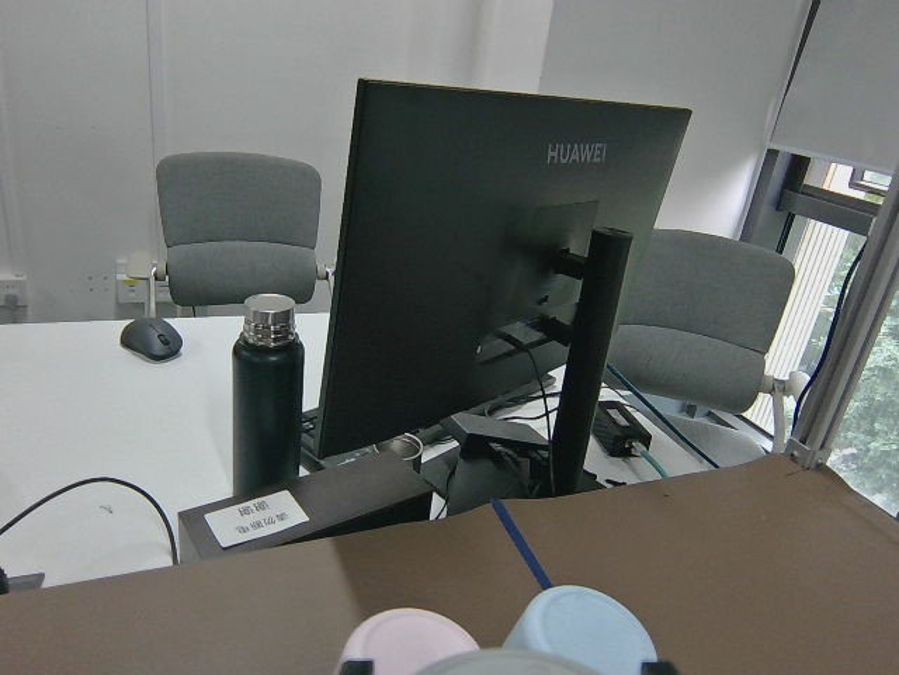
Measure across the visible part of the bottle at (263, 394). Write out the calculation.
True size ≈ 6.5 cm
Opposite edges: (234, 395), (301, 394)
Size in pixels = √((301 − 234)² + (395 − 394)²) = 67 px
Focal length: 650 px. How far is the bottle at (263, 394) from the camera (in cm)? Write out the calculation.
Distance from the camera = focal length × true size ÷ size in pixels = 650 × 6.5 ÷ 67 = 63.1 cm
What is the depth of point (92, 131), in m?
1.978
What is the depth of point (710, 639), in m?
0.479
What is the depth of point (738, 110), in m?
2.079
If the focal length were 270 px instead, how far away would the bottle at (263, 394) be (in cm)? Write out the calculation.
Distance from the camera = focal length × true size ÷ size in pixels = 270 × 6.5 ÷ 67 = 26.2 cm
